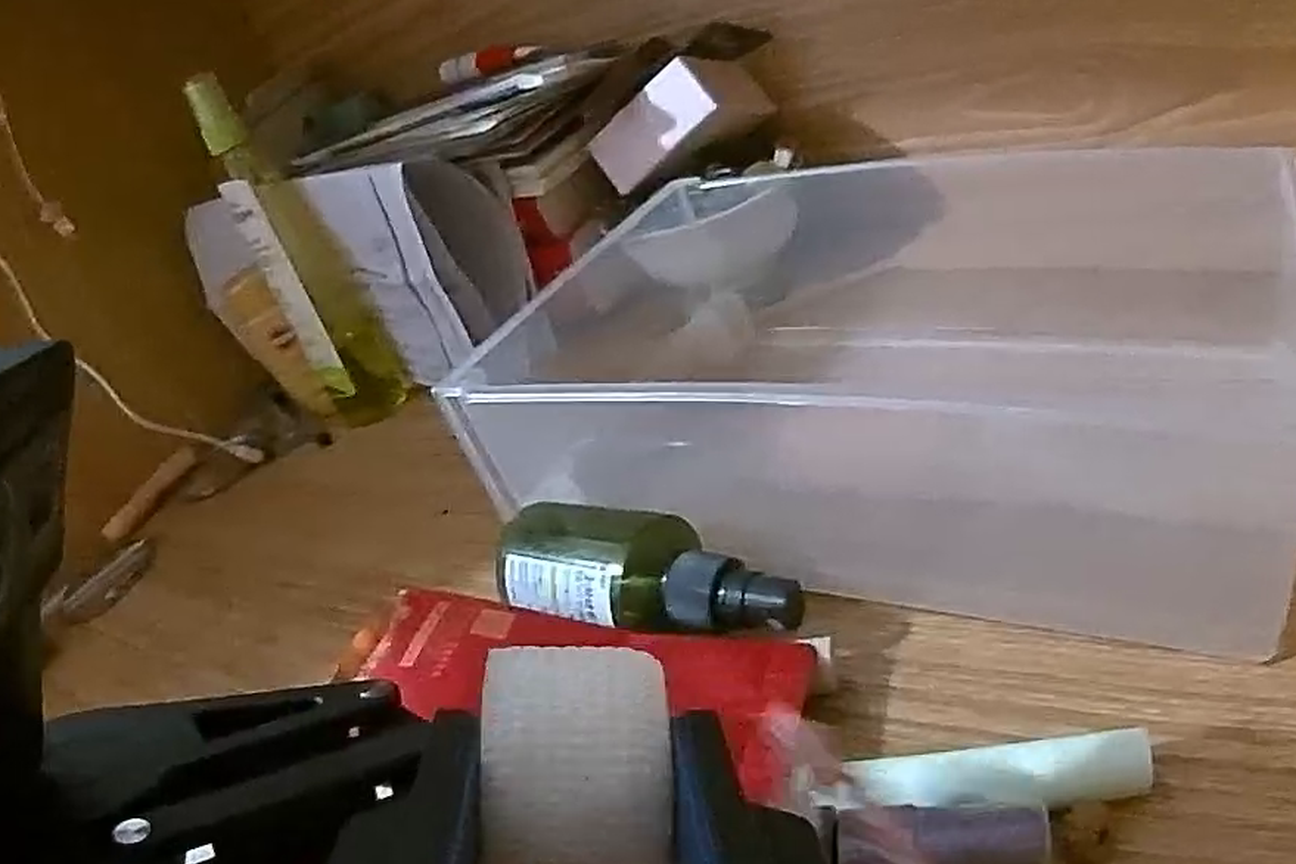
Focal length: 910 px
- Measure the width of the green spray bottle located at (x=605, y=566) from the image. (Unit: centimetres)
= 3.5
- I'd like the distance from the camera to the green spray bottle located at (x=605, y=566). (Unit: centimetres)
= 25.5
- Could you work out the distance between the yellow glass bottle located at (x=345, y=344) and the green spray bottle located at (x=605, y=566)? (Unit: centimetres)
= 29.0
